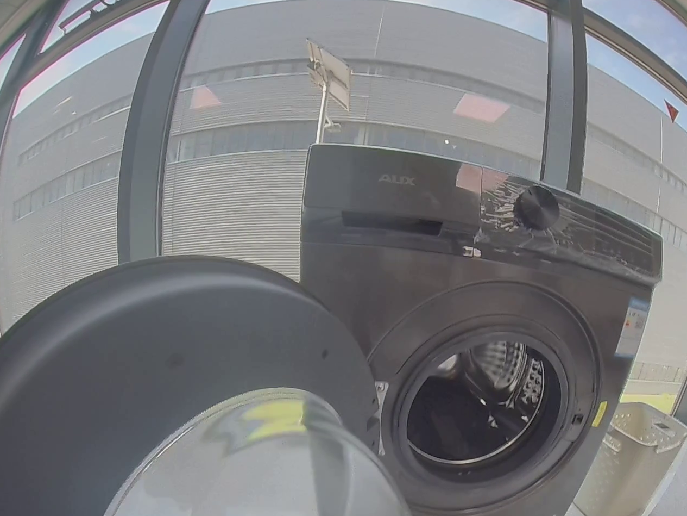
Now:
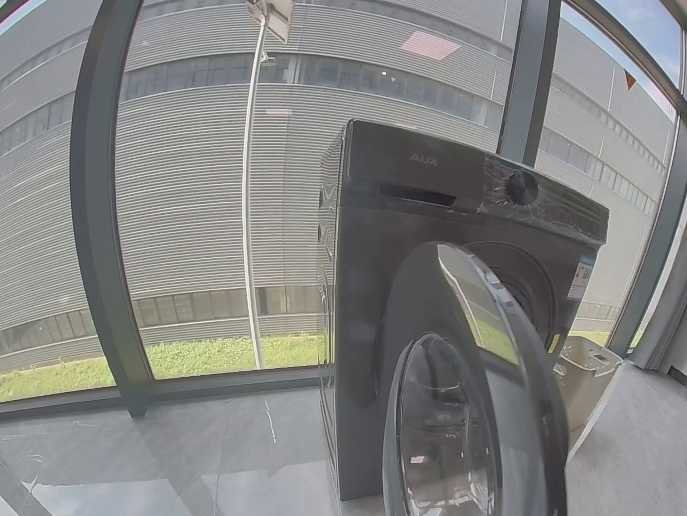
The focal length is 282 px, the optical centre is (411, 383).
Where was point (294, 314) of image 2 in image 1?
hidden
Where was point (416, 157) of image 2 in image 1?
[390, 178]
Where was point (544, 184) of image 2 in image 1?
[569, 203]
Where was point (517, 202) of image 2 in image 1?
[531, 226]
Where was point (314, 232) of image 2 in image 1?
hidden
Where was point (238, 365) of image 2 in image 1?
hidden
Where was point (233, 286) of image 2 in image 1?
hidden
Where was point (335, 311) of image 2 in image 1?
hidden
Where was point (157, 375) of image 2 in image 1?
hidden
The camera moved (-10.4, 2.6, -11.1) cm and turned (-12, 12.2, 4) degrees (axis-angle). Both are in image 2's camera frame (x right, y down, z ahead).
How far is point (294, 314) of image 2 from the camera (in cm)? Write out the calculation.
In image 1: hidden, so can't triangulate
Depth by eye ~ 102.4 cm
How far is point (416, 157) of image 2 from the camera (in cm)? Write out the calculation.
In image 1: (390, 178)
Lens distortion: too large to triangulate
Depth by eye ~ 32.7 cm
